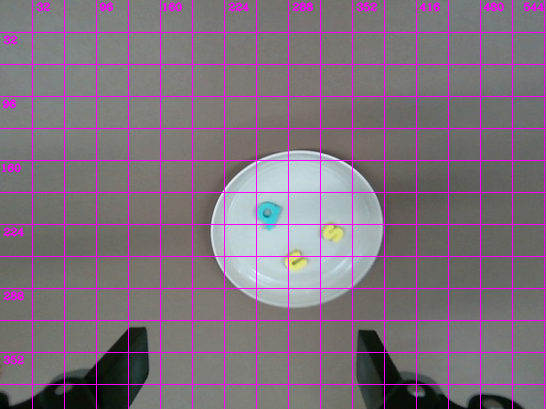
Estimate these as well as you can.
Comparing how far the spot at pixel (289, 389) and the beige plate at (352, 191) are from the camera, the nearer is the beige plate at (352, 191).
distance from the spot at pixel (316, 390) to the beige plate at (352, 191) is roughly 31.7 cm
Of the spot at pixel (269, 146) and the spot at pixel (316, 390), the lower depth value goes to the spot at pixel (269, 146).
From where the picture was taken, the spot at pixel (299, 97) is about 38.2 cm away.
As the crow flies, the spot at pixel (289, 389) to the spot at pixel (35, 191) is 43.1 cm.
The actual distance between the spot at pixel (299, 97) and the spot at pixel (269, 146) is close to 6.1 cm.
